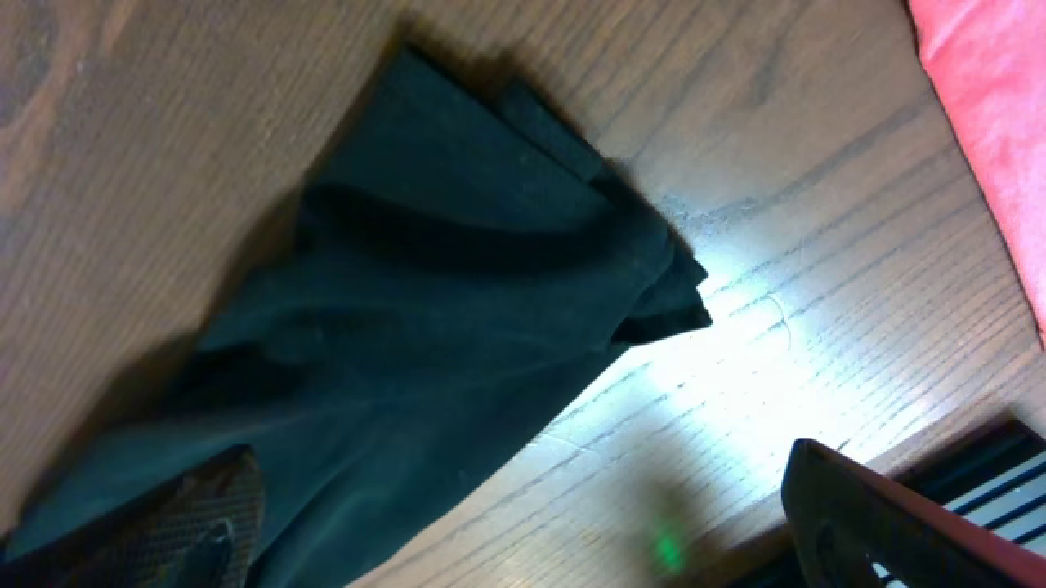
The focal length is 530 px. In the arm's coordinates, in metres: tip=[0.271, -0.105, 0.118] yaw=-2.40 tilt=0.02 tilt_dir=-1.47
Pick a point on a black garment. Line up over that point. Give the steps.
Black garment: at (484, 268)
Spot straight below the gripper: (515, 261)
Error right in the image ≈ -0.013 m
Error up in the image ≈ -0.003 m
Image right, in the arm's axes = (cos(yaw), sin(yaw)) = (cos(-2.40), sin(-2.40)) = (-0.737, -0.675)
Image up, in the arm's axes = (-sin(yaw), cos(yaw)) = (0.675, -0.737)
Move = error right · image right + error up · image up = -0.013 · (-0.737, -0.675) + (-0.003) · (0.675, -0.737) = (0.008, 0.011) m
Target = tip + move = (0.271, -0.105) + (0.008, 0.011) = (0.279, -0.094) m
Distance to move = √(0.008² + 0.011²) = 0.014 m
Lined up before the move (within 0.02 m)? 0.014 < 0.02, so yes
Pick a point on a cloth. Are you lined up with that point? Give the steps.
Cloth: at (983, 35)
Spot straight below the gripper: (515, 261)
Error right in the image ≈ 0.156 m
Error up in the image ≈ 0.080 m
Image right, in the arm's axes = (cos(yaw), sin(yaw)) = (cos(-2.40), sin(-2.40)) = (-0.737, -0.675)
Image up, in the arm's axes = (-sin(yaw), cos(yaw)) = (0.675, -0.737)
Move = error right · image right + error up · image up = 0.156 · (-0.737, -0.675) + 0.080 · (0.675, -0.737) = (-0.061, -0.164) m
Target = tip + move = (0.271, -0.105) + (-0.061, -0.164) = (0.210, -0.269) m
Distance to move = √((-0.061)² + (-0.164)²) = 0.175 m
Lined up (within 0.02 m)? 0.175 ≥ 0.02, so no
